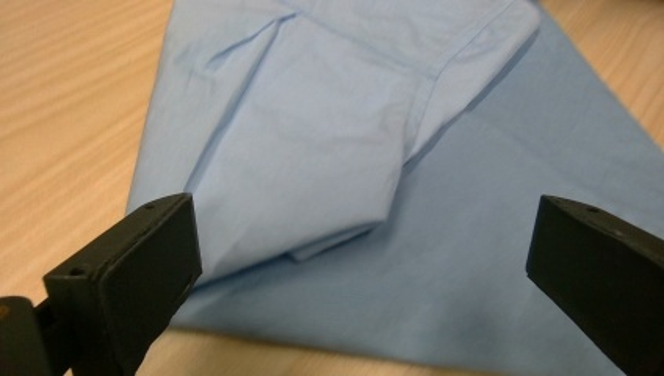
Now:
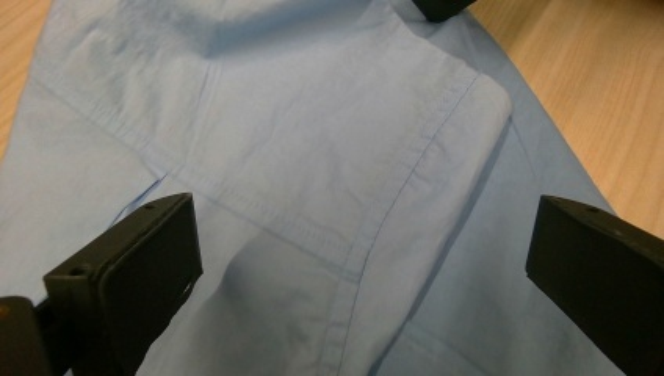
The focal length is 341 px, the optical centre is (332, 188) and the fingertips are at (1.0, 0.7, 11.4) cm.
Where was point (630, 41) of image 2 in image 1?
[624, 9]
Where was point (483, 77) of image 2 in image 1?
[523, 0]
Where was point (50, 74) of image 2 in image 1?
out of view
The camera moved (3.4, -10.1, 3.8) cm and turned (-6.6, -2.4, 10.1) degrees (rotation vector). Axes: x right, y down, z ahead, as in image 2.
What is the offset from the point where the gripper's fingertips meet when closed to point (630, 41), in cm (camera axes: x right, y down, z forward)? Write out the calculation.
Match in image 1: (624, 9)
Lens distortion: small
Corrected for the turn = (624, 9) rotated by (6.6, 2.4, -10.1) degrees = (631, -110)
Disparity in y = -110 - 41 = -151 px
Pixels from centre = -110 - 188 = -298 px
Depth = (focal length * move down - pixels from centre * move ahead) / disparity = (341 * (-10.1) - (-298) * 3.8) / (-151) = (-3444.1 - (-1132.4)) / (-151) = -2311.7 / (-151) = 15.3 cm
Right of the camera = (x - centre x) * depth / focal length = (630 - 332) * 15.3 / 341 = 13.4 cm
Down from the camera = (y - centre y) * depth / focal length = (41 - 188) * 15.3 / 341 = -6.6 cm
From the fingertips = (right, down, depth) - fingertips = (13.4, -6.6, 15.3) - (1.0, 0.7, 11.4) = (12.4, -7.3, 3.9) cm
Between the fingers? no
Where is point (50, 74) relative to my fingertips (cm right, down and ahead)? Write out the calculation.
Match in image 1: out of view, so can't triangulate
Depth: about 16.2 cm
Right of the camera = (x - centre x) * depth / focal length = (50 - 332) * 16.2 / 341 = -13.4 cm
Down from the camera = (y - centre y) * depth / focal length = (74 - 188) * 16.2 / 341 = -5.4 cm
From the fingertips = (right, down, depth) - fingertips = (-13.4, -5.4, 16.2) - (1.0, 0.7, 11.4) = (-14.4, -6.1, 4.8) cm
Between the fingers? no
